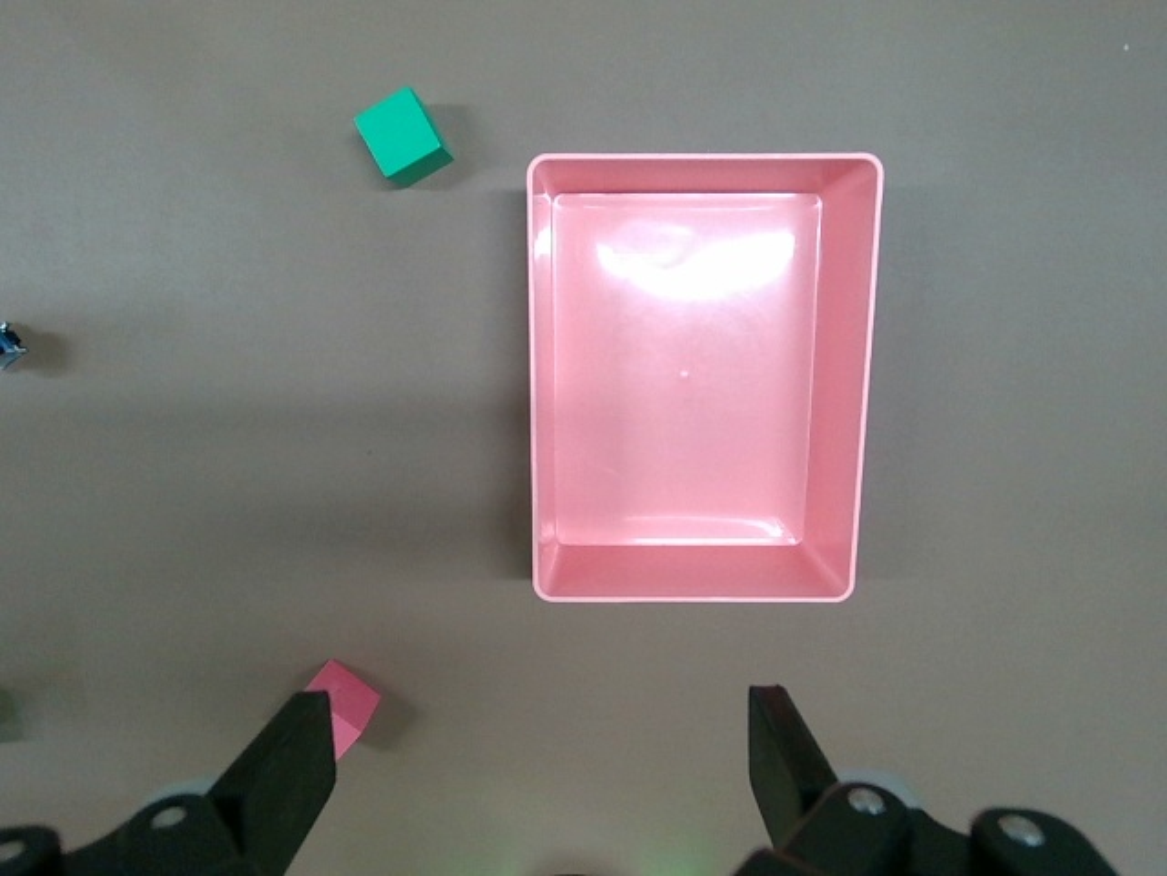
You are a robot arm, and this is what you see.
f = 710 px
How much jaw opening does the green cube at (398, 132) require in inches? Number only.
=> 2.0
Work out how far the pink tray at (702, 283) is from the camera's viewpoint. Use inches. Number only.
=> 22.8
